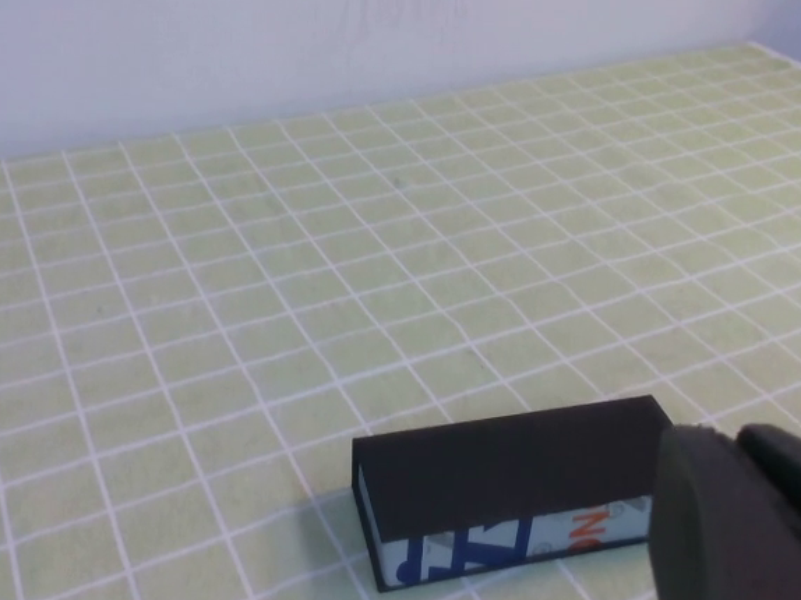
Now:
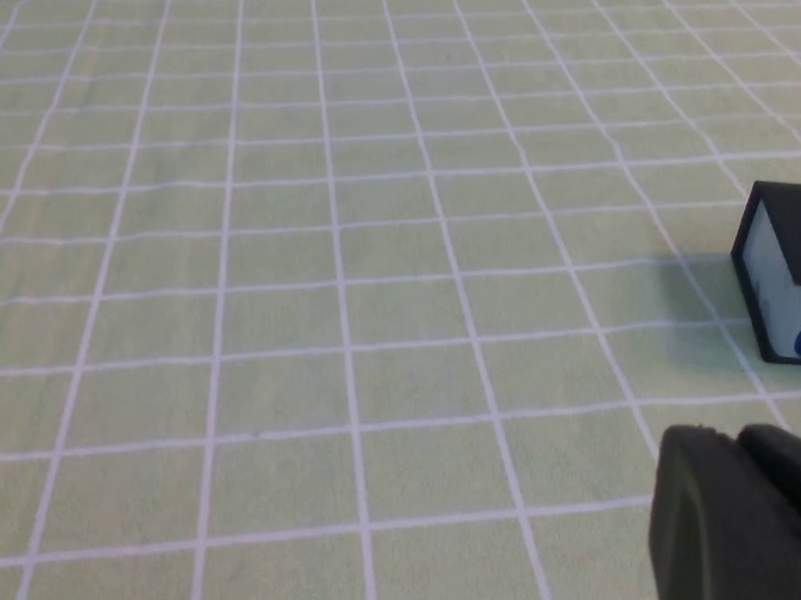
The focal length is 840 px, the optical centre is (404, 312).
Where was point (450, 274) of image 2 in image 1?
[122, 572]
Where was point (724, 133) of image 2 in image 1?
[342, 353]
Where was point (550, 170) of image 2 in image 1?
[203, 428]
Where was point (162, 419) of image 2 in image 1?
out of view
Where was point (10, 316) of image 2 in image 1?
out of view
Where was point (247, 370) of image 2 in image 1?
out of view
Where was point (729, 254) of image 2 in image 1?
[350, 487]
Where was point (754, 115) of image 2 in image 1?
[364, 328]
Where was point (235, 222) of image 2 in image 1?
out of view
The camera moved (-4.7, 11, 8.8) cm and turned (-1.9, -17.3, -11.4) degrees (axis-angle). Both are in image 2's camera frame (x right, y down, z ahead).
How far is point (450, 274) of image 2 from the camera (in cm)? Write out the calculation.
Same point in image 1: (122, 572)
Lens distortion: small
Without the rotation = (122, 572) rotated by (1.9, 17.3, 11.4) degrees = (346, 495)
Shift in y = 495 − 274 = 221 px
Pixels from centre = 495 − 312 = 183 px
Depth = (focal length × move down − pixels from centre × move ahead) ÷ shift = (840 × 11 − 183 × 8.8) ÷ 221 = (9240 − 1610.4) ÷ 221 = 7629.6 ÷ 221 = 34.5 cm
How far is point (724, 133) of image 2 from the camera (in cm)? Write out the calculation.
Same point in image 1: (342, 353)
Lens distortion: small
Without the rotation = (342, 353) rotated by (1.9, 17.3, 11.4) degrees = (593, 338)
Shift in y = 338 − 133 = 205 px
Pixels from centre = 338 − 312 = 26 px
Depth = (focal length × move down − pixels from centre × move ahead) ÷ shift = (840 × 11 − 26 × 8.8) ÷ 205 = (9240 − 228.8) ÷ 205 = 9011.2 ÷ 205 = 44.0 cm
